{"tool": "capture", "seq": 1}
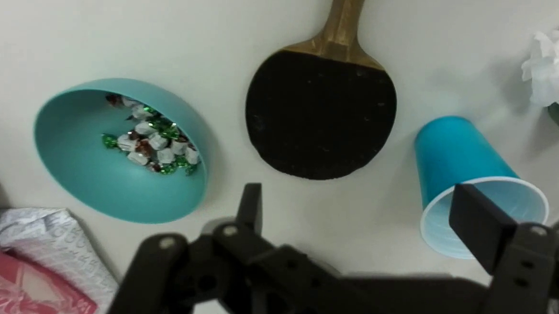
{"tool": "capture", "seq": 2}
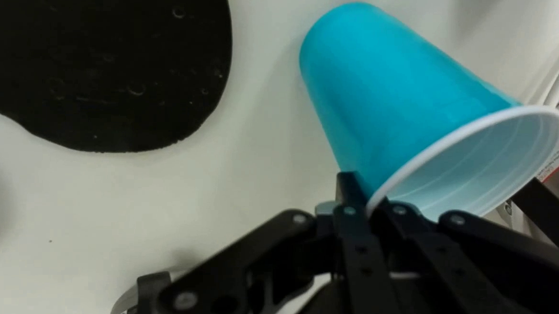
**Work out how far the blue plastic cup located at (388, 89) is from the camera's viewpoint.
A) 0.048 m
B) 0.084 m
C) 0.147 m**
C

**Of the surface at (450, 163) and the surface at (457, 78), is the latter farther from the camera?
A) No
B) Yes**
A

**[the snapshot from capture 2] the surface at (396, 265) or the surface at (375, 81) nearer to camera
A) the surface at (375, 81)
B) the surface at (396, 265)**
B

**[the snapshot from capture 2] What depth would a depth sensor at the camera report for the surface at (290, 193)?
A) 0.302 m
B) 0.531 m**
A

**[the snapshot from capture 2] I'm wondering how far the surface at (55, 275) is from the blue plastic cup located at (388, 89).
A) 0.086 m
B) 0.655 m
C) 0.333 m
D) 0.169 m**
C

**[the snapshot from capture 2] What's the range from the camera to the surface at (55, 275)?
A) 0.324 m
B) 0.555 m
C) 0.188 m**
A

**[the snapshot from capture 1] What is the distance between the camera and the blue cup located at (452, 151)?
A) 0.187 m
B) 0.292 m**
B

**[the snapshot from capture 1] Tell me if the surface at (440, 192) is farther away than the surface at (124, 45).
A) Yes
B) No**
B

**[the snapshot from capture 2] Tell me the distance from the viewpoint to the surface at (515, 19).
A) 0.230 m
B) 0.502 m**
A

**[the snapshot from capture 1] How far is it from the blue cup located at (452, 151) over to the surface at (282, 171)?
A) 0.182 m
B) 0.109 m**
A

